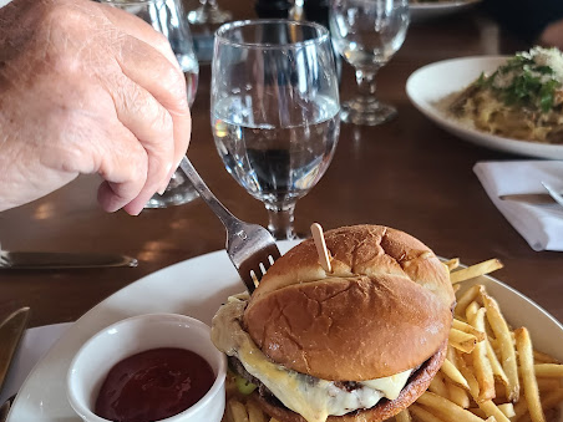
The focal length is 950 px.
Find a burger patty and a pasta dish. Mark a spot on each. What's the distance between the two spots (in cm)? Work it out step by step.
Burger patty: at (269, 395), depth ≈ 50.9 cm
Pasta dish: at (538, 102), depth ≈ 78.7 cm
Gap across the image ≈ 30.2 cm
Depth gap = 78.7 - 50.9 = 27.8 cm
Straight-line distance = sqrt(gap across the image^2 + depth gap^2) = sqrt(30.2^2 + 27.8^2) = 41.0 cm
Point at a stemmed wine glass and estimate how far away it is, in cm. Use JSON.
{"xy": [275, 110], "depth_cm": 59.5}
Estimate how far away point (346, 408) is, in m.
0.49
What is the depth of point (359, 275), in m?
0.50
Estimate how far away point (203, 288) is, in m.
0.61
